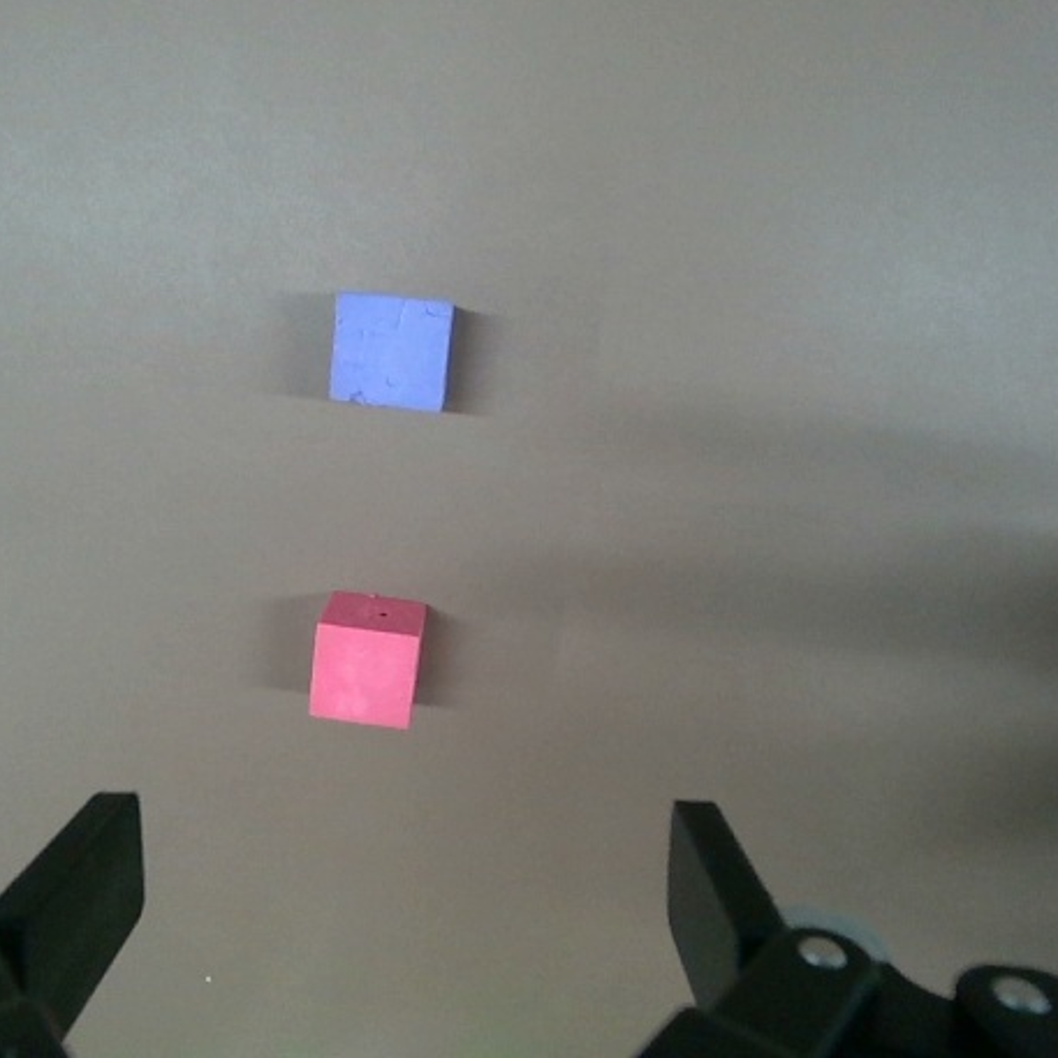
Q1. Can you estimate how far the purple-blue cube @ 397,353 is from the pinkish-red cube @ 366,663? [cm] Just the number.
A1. 17.9

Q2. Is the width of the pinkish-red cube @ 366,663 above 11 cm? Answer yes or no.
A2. No

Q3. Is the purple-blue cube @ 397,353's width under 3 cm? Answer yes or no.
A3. No

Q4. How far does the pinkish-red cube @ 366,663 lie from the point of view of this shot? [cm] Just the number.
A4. 52.3

